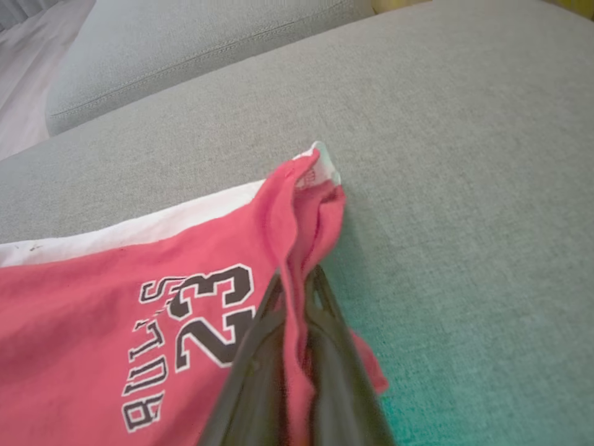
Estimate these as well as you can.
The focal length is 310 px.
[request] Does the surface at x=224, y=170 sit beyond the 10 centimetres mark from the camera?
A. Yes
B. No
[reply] A.
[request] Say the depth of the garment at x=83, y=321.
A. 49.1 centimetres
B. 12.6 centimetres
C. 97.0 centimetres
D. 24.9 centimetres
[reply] B.
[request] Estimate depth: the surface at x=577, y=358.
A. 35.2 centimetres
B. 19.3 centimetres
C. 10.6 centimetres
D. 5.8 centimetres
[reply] C.
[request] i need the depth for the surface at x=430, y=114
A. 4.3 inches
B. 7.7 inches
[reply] B.
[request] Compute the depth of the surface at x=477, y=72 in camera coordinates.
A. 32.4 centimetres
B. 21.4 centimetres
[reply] B.
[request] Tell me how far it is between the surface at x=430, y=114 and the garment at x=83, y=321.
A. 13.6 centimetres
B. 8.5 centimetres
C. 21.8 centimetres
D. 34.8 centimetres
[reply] C.
